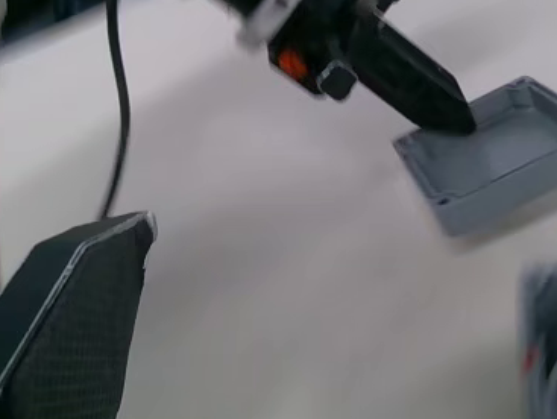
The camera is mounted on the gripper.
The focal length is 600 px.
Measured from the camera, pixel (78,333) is 0.073 metres away.
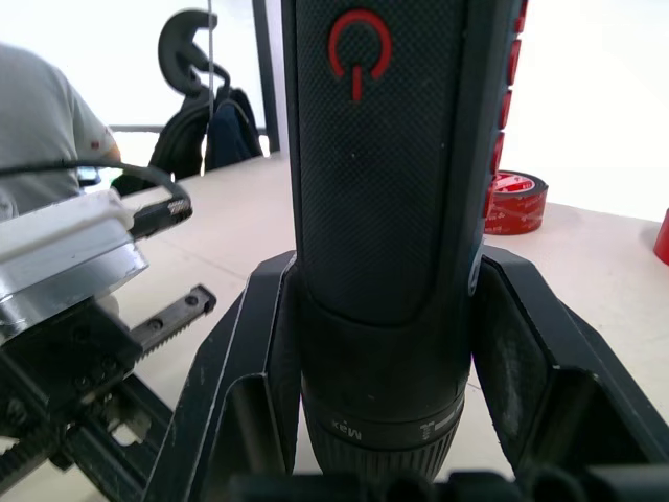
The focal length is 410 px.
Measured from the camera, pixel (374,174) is 0.062 metres away.
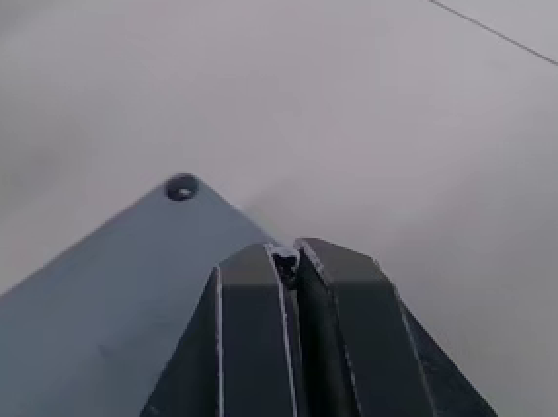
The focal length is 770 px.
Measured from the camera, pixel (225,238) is 0.153 metres away.
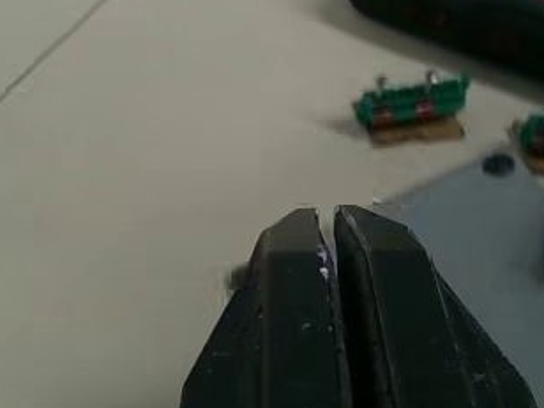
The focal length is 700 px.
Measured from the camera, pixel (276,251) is 0.077 metres away.
